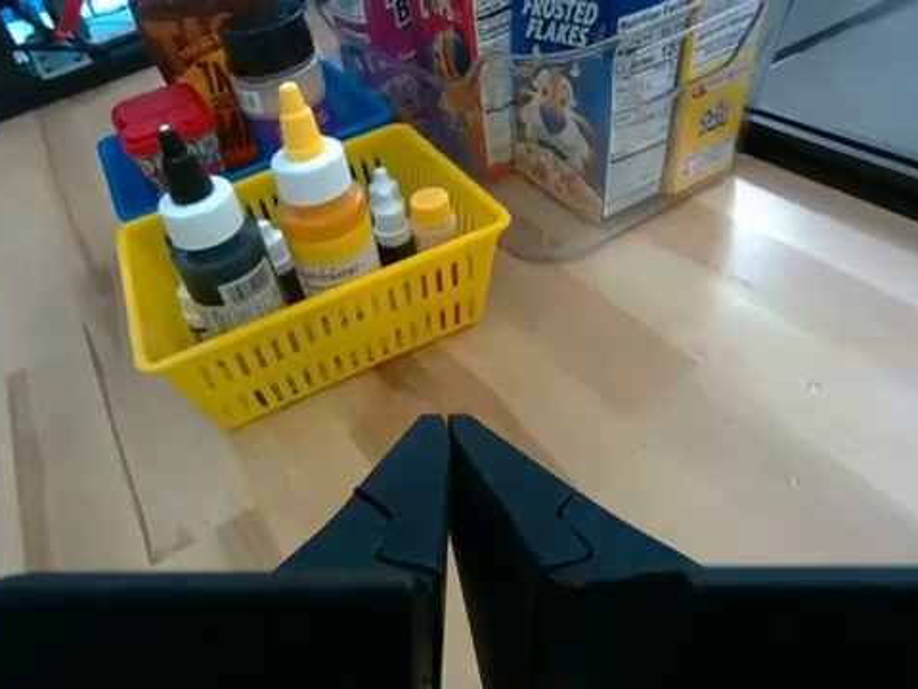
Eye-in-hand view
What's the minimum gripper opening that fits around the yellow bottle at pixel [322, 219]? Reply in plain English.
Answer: 2.7cm wide.
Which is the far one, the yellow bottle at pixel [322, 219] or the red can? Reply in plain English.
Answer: The red can.
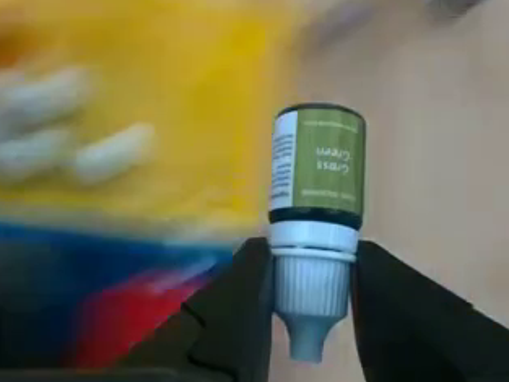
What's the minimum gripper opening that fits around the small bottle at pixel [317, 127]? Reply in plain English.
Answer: 1.7cm wide.
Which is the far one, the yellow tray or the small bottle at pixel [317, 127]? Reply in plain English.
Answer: The yellow tray.
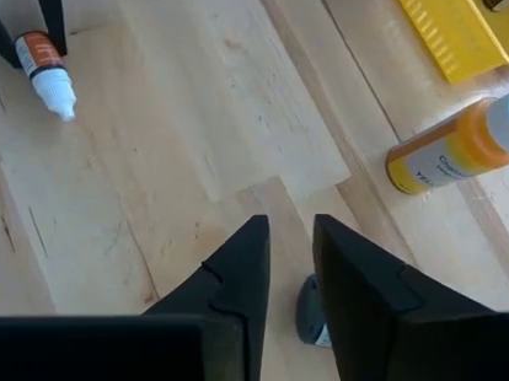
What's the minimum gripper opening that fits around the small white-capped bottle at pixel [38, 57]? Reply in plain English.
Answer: 1.7cm wide.
